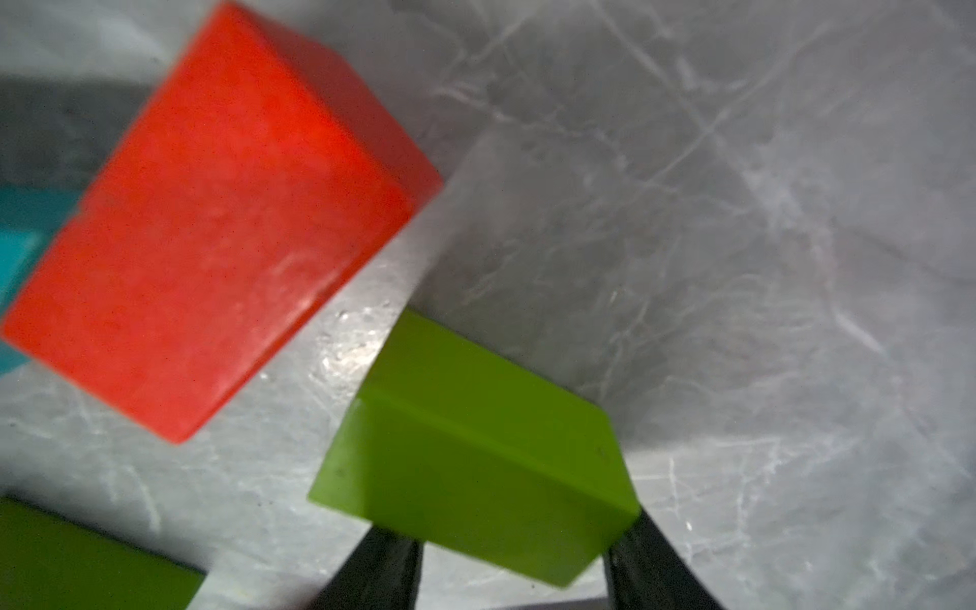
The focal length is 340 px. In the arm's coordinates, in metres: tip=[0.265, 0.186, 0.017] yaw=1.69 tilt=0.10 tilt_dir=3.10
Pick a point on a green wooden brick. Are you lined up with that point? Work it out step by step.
Green wooden brick: pixel (107, 575)
Going straight down, the gripper lands at: (499, 494)
Offset right in the image ≈ -0.118 m
Offset up in the image ≈ -0.029 m
Image right, in the arm's axes = (cos(yaw), sin(yaw)) = (cos(1.69), sin(1.69)) = (-0.119, 0.993)
Image up, in the arm's axes = (-sin(yaw), cos(yaw)) = (-0.993, -0.119)
Move = offset right * image right + offset up * image up = -0.118 * (-0.119, 0.993) + (-0.029) * (-0.993, -0.119) = (0.043, -0.114) m
New position = tip + move = (0.265, 0.186) + (0.043, -0.114) = (0.308, 0.072) m
Length of the move = sqrt(0.043^2 + (-0.114)^2) = 0.122 m
Lined up (within 0.02 m)? 0.122 >= 0.02, so no
